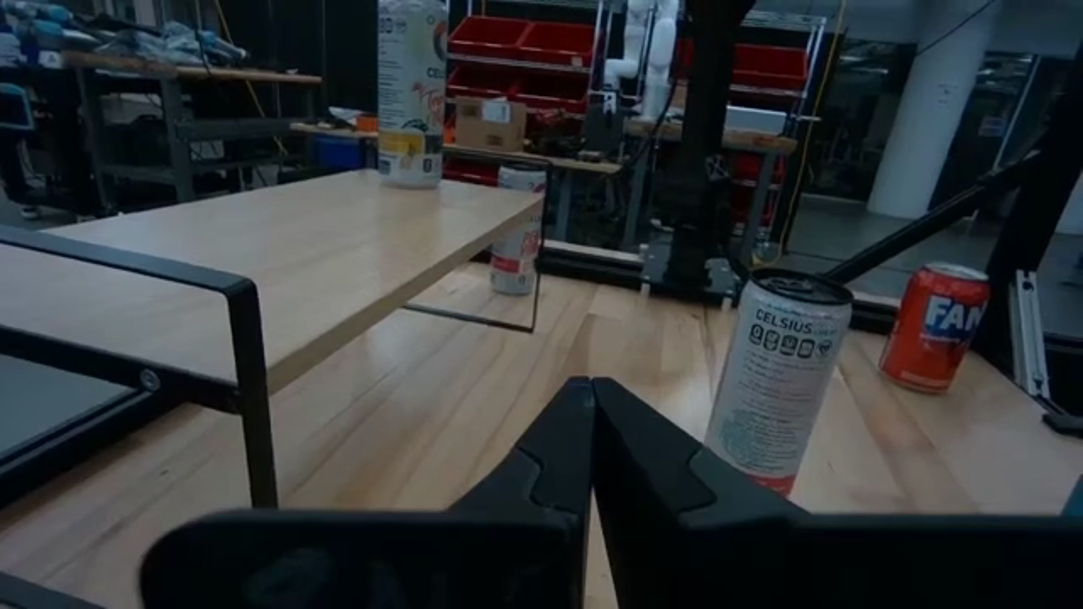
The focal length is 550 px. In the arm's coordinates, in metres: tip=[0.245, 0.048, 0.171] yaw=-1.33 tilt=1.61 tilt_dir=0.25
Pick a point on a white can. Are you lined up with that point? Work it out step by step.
White can: at (408, 68)
Spot straight below the gripper: below the picture
Error right in the picture ≈ -0.136 m
Error up in the picture ≈ 0.395 m
Picture right, in the arm's axes = (cos(yaw), sin(yaw)) = (cos(-1.33), sin(-1.33)) = (0.238, -0.971)
Picture up, in the arm's axes = (-sin(yaw), cos(yaw)) = (0.971, 0.238)
Move = error right * picture right + error up * picture up = -0.136 * (0.238, -0.971) + 0.395 * (0.971, 0.238) = (0.351, 0.226) m
New position = tip + move = (0.245, 0.048) + (0.351, 0.226) = (0.596, 0.274) m
Distance to move = sqrt(0.351^2 + 0.226^2) = 0.417 m
Lined up (within 0.02 m)? 0.417 >= 0.02, so no
